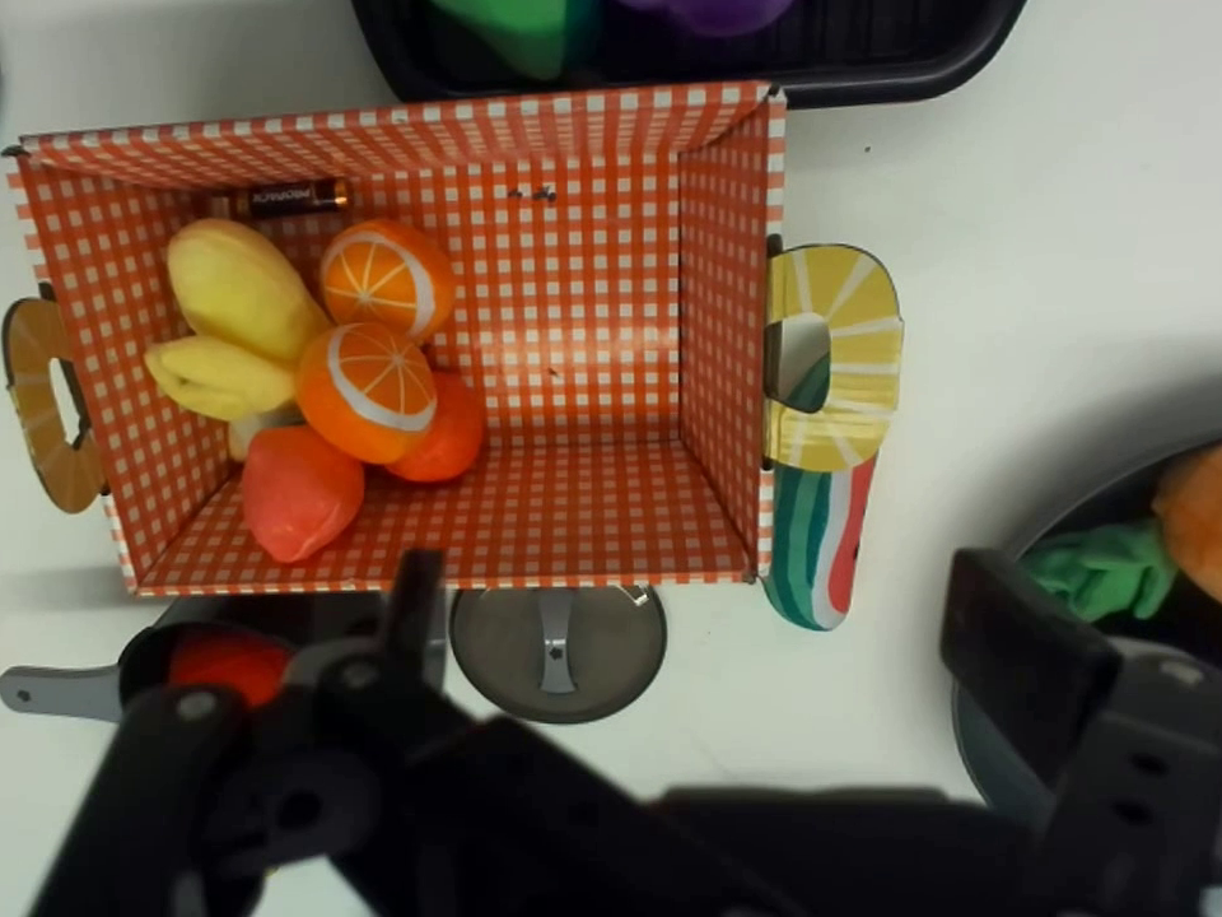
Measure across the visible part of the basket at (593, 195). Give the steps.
Physical span ≈ 26.2 cm
Edge pixels: (7, 356), (765, 330)
Span in pixels = √((765 − 7)² + (356 − 330)²) = 758 px
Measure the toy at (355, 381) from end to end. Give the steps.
Physical span ≈ 5.5 cm
Edge pixels: (307, 350), (427, 429)
Span in pixels = √((427 − 307)² + (429 − 350)²) = 144 px
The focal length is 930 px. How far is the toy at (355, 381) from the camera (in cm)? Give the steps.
Depth = focal length × physical span ÷ span in pixels = 930 × 5.5 ÷ 144 = 35.5 cm
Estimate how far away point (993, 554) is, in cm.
14.9
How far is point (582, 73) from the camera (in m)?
0.351
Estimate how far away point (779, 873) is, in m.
0.084
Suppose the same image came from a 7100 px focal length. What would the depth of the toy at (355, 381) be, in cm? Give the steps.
Depth = focal length × physical span ÷ span in pixels = 7100 × 5.5 ÷ 144 = 271.2 cm
